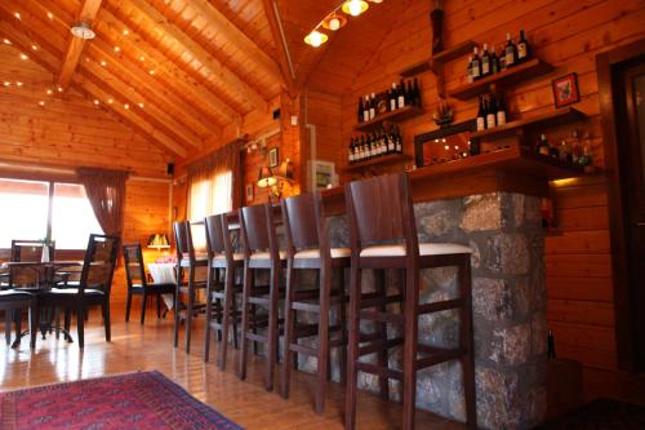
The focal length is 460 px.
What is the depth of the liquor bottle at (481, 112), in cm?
387.7
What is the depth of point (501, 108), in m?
3.83
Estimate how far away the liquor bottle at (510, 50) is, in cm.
370.1
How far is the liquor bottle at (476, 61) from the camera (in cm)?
392.8
